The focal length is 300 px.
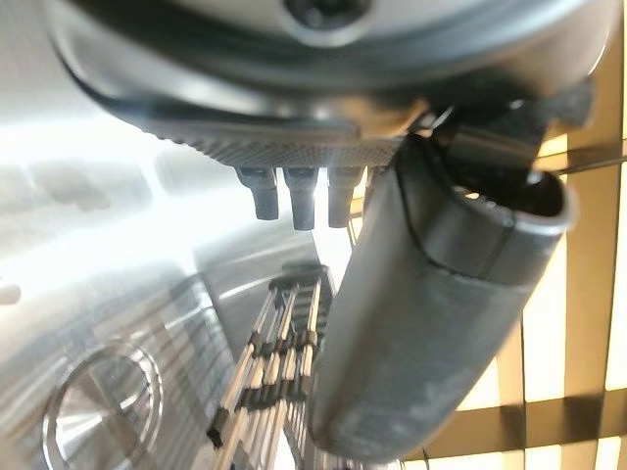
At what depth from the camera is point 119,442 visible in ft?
0.962

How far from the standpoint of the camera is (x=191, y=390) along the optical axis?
38.9 cm

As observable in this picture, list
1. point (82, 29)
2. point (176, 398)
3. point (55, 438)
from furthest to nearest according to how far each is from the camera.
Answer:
1. point (176, 398)
2. point (55, 438)
3. point (82, 29)

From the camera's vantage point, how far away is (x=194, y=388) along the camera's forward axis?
395 mm

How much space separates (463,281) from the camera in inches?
1.87

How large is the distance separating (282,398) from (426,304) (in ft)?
0.657

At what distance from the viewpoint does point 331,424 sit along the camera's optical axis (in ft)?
0.227

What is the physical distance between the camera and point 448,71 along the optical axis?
0.044 meters

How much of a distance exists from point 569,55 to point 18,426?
0.381m

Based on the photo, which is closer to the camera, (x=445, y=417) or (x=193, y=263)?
(x=445, y=417)

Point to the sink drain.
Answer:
(99, 412)

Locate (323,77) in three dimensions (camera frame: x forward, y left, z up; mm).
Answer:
(46, 0, 27)

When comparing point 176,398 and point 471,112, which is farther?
point 176,398

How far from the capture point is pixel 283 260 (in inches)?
18.23

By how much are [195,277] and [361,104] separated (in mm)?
470

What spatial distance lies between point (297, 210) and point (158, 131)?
110 mm

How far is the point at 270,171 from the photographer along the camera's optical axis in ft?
0.459

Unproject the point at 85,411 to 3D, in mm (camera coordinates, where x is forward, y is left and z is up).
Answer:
(279, 224, -150)
